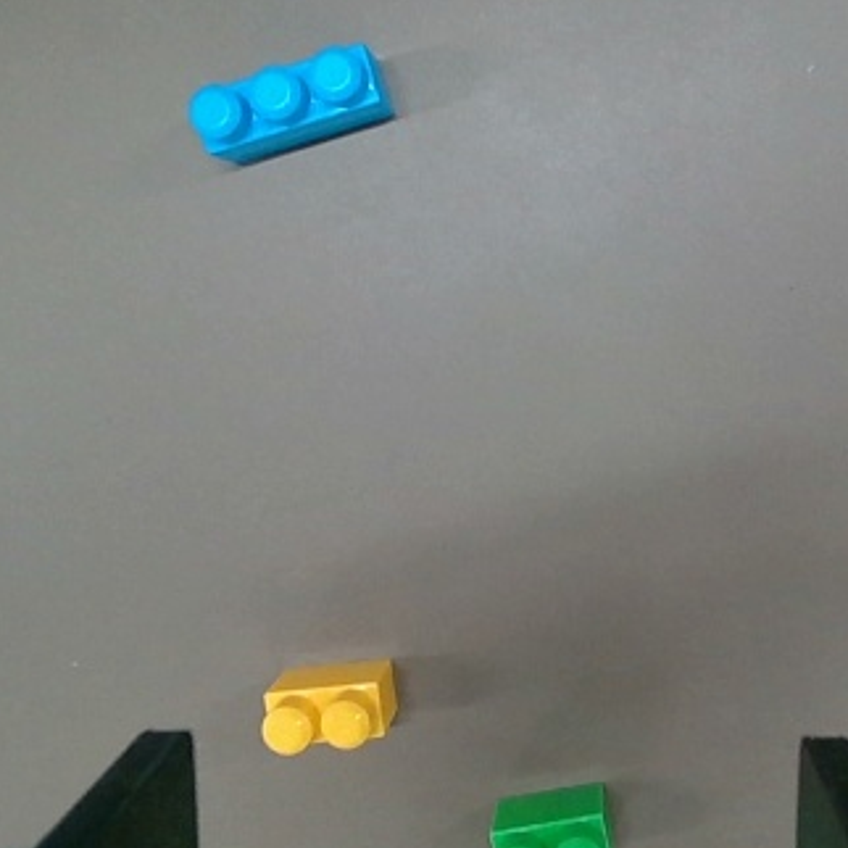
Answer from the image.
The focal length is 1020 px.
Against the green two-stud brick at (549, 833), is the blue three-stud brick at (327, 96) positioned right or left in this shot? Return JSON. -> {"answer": "left"}
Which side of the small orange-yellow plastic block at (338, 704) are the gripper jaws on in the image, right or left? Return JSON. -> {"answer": "right"}
